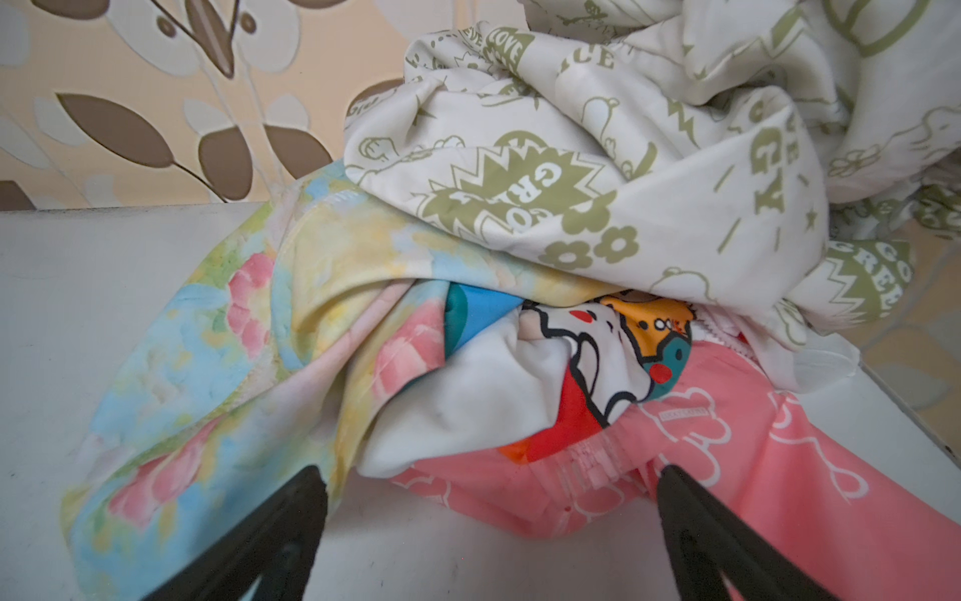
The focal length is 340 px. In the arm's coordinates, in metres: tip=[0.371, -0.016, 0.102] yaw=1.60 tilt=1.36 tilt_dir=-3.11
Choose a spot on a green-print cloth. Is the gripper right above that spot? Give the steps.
Green-print cloth: at (642, 146)
Going straight down, the gripper lands at: (489, 585)
Offset right in the image ≈ 0.057 m
Offset up in the image ≈ 0.080 m
Image right, in the arm's axes = (cos(yaw), sin(yaw)) = (cos(1.60), sin(1.60)) = (-0.029, 1.000)
Image up, in the arm's axes = (-sin(yaw), cos(yaw)) = (-1.000, -0.029)
Move = offset right · image right + offset up · image up = 0.057 · (-0.029, 1.000) + 0.080 · (-1.000, -0.029) = (-0.082, 0.055) m
Target = tip + move = (0.371, -0.016) + (-0.082, 0.055) = (0.289, 0.039) m
Distance to move = √((-0.082)² + 0.055²) = 0.099 m
Lined up (within 0.02 m)? 0.099 ≥ 0.02, so no
